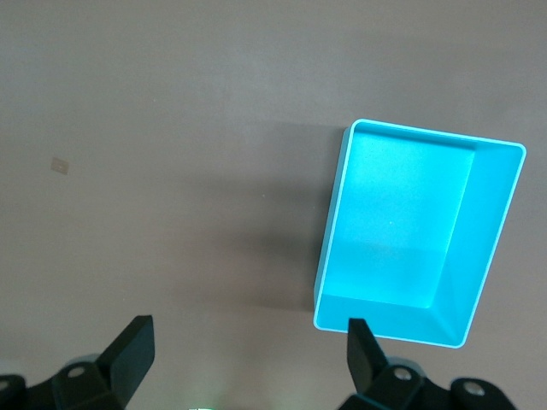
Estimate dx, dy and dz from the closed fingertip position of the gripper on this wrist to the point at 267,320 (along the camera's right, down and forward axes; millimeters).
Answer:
(-4, 156, 458)

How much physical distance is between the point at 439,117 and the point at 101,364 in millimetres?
562

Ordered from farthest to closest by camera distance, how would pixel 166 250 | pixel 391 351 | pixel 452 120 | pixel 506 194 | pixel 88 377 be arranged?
pixel 391 351 > pixel 166 250 > pixel 452 120 > pixel 506 194 > pixel 88 377

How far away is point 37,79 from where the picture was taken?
52.8 cm

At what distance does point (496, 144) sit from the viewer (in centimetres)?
45.5

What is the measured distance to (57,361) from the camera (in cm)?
65.3

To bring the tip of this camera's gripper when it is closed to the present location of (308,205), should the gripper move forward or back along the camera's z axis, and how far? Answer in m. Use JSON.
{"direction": "forward", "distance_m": 0.403}

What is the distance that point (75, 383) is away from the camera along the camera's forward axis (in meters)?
0.10

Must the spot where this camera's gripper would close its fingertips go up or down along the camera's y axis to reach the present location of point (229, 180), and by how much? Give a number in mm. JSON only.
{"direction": "up", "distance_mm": 103}

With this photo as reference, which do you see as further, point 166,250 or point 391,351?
point 391,351

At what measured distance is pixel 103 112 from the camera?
53.8 cm

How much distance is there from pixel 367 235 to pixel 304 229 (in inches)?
4.31

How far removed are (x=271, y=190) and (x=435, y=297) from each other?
0.36 meters

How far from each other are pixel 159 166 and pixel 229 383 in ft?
1.47

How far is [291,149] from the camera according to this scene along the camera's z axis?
1.789ft

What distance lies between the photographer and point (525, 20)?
1.620ft

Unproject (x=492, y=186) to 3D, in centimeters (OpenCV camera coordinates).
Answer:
(32.2, -2.9, 48.7)

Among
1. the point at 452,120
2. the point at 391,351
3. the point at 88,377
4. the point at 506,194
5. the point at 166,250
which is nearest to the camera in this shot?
the point at 88,377

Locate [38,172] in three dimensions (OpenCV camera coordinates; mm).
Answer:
(-408, -58, 564)

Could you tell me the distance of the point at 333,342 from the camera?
2.065 feet

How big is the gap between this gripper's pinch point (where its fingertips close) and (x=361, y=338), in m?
0.06

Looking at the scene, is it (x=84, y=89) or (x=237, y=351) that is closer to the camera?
(x=84, y=89)

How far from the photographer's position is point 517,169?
17.44 inches

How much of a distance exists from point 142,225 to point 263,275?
0.764 feet

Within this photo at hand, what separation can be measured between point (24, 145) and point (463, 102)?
0.73 m

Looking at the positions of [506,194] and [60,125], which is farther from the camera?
[60,125]

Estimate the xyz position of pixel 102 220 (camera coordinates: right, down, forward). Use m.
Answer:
(-0.305, 0.026, 0.582)
